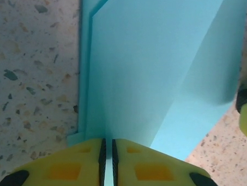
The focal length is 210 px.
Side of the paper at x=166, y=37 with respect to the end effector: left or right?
right
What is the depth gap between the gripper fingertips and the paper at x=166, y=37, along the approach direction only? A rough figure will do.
0.03 meters
